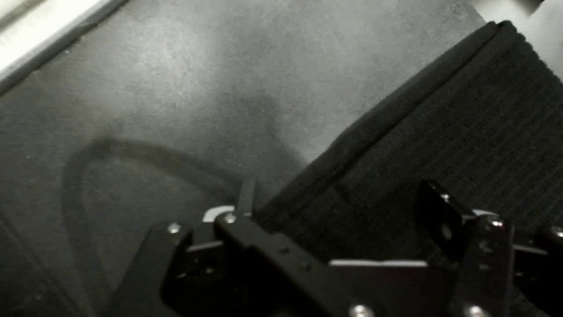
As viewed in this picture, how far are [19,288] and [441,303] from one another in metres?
0.177

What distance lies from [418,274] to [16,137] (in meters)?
0.184

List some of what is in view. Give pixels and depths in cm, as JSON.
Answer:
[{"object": "ribbed black cloth", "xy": [506, 132], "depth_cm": 17.4}, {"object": "dark countertop", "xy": [198, 62], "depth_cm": 16.8}]

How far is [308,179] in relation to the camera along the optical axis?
0.548 feet

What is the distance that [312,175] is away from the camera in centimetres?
16.8

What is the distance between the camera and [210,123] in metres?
0.166

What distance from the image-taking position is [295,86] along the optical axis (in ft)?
0.565

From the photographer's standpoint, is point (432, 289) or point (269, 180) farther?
point (269, 180)

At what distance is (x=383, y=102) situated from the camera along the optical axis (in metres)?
0.175

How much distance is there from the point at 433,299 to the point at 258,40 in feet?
0.469

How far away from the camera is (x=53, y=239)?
15.3cm

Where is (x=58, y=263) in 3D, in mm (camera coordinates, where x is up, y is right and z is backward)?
(-49, -106, -152)

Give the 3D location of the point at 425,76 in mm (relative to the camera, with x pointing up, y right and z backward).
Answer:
(45, 78, -175)

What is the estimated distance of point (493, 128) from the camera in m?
0.173

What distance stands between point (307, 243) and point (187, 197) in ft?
0.212

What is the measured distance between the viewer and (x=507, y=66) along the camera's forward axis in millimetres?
178

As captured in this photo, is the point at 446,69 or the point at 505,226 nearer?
the point at 505,226

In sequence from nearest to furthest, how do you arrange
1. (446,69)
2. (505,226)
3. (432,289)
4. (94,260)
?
(432,289)
(505,226)
(94,260)
(446,69)
